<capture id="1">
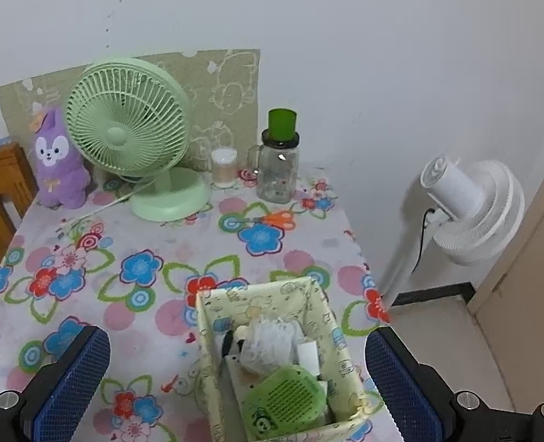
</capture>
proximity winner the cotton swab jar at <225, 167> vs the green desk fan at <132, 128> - the green desk fan
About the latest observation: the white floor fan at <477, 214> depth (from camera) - 703 millimeters
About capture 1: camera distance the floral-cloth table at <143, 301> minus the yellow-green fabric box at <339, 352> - 142 millimeters
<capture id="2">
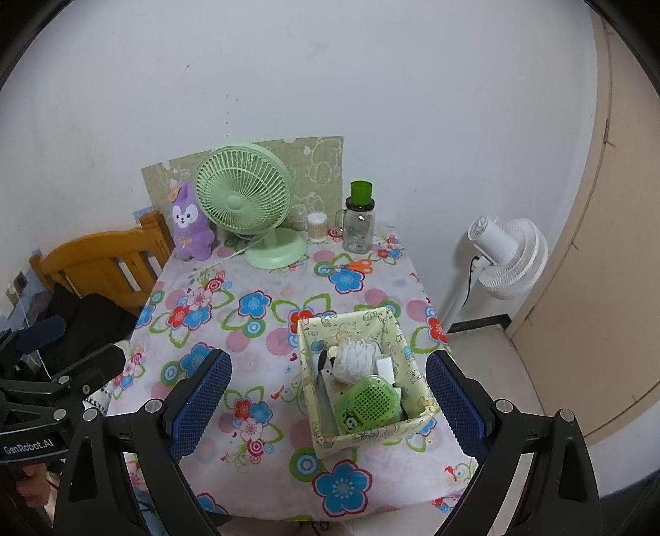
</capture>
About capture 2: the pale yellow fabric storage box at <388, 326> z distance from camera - 398 millimeters
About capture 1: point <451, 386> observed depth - 1078 millimeters
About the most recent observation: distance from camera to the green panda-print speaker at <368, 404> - 328 millimeters
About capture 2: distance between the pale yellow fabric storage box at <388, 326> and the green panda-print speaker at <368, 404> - 130 millimeters
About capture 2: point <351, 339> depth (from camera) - 436 millimeters
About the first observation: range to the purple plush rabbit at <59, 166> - 582 millimeters
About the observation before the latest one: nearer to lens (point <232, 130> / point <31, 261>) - point <31, 261>
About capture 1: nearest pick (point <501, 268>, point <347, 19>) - point <347, 19>
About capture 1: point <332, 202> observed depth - 700 millimeters
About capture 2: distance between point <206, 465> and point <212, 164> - 537 millimeters
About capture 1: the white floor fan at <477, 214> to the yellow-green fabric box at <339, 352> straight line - 584 millimeters
